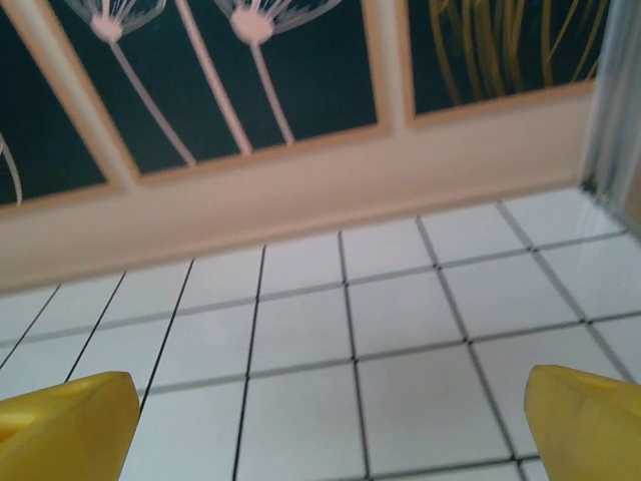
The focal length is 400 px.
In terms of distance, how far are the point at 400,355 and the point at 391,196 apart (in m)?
0.245

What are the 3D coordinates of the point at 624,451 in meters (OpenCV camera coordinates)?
(0.049, 0.033, 0.063)

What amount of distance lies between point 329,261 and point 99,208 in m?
0.322

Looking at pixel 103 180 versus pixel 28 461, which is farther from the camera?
pixel 103 180

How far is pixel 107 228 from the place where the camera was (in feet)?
1.808

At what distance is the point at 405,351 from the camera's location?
1.143ft

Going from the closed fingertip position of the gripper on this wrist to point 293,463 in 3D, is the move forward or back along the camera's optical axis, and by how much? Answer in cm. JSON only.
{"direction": "forward", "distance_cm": 19.9}

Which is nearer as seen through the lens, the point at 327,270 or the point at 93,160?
the point at 327,270

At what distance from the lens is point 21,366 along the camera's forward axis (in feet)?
1.432

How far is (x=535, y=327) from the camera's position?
0.340 m

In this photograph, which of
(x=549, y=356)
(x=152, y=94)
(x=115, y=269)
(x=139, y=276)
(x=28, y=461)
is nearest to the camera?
(x=28, y=461)

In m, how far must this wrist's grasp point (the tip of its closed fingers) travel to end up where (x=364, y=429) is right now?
0.236

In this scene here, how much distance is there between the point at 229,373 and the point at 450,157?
364mm

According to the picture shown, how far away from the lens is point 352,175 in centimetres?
51.2

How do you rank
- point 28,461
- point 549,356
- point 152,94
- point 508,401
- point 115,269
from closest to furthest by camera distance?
point 28,461 < point 508,401 < point 549,356 < point 152,94 < point 115,269

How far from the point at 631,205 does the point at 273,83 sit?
1.450 feet

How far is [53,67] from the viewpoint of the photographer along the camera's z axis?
0.427 m

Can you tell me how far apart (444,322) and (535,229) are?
16.7 centimetres

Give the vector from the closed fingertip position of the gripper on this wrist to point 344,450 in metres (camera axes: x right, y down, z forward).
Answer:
(0.016, 0.118, 0.199)

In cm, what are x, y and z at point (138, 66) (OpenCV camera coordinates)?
(-19.8, -19.4, 42.8)

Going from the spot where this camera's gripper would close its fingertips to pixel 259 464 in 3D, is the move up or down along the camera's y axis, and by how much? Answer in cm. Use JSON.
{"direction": "down", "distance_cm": 13.1}

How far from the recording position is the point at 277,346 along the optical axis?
15.10 inches

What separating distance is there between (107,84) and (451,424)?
480mm

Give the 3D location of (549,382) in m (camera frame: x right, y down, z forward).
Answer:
(0.048, 0.029, 0.083)

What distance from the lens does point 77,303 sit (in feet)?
1.670

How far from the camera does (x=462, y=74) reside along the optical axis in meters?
0.442

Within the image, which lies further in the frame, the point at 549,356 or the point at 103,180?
the point at 103,180
